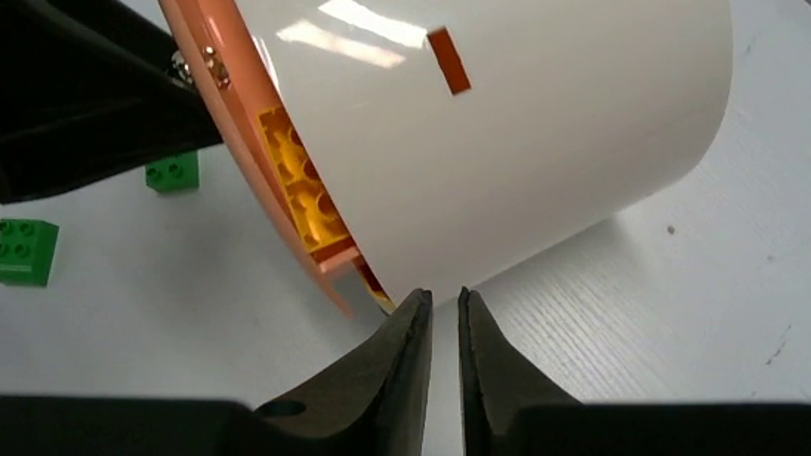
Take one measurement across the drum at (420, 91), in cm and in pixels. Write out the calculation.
Physical span ≈ 20.0 cm
Endpoints: (202, 91), (727, 91)
Span in pixels = 727 − 202 = 525 px
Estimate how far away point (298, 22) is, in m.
0.186
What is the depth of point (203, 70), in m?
0.188
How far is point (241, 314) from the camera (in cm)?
42.1
